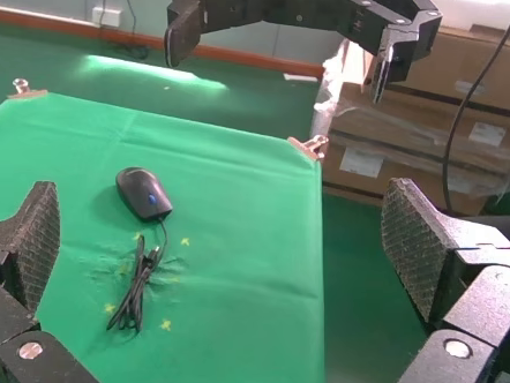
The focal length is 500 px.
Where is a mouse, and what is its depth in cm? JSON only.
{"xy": [143, 194], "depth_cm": 70.2}
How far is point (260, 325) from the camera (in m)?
0.56
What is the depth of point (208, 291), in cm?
59.5
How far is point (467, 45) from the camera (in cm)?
144.9
